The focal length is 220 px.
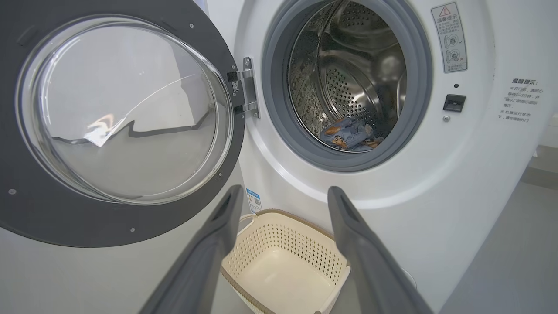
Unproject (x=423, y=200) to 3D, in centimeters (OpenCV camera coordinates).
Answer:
(22.7, 7.0, 33.4)

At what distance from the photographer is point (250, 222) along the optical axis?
1.886 ft

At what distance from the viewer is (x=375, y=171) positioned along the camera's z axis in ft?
1.283

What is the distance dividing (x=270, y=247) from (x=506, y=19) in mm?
634

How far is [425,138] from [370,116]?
38.0 centimetres

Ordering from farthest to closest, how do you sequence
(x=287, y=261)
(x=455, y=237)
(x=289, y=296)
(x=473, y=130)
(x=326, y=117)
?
(x=326, y=117)
(x=287, y=261)
(x=289, y=296)
(x=455, y=237)
(x=473, y=130)

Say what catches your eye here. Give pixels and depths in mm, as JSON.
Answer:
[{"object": "drum", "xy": [341, 87], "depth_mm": 686}]

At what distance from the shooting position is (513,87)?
0.717ft

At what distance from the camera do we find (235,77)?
468 mm

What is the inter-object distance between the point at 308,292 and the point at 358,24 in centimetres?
71.3

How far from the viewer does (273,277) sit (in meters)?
0.555

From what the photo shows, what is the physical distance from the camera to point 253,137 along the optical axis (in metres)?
0.559

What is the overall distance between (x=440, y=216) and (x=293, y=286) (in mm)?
375

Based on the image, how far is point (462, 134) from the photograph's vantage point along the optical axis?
278mm

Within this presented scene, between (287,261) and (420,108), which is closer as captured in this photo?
(420,108)

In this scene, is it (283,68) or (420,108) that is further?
(283,68)

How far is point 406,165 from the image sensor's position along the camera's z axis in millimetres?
350

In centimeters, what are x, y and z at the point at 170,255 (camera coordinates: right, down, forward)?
(-33.8, 30.5, 64.2)
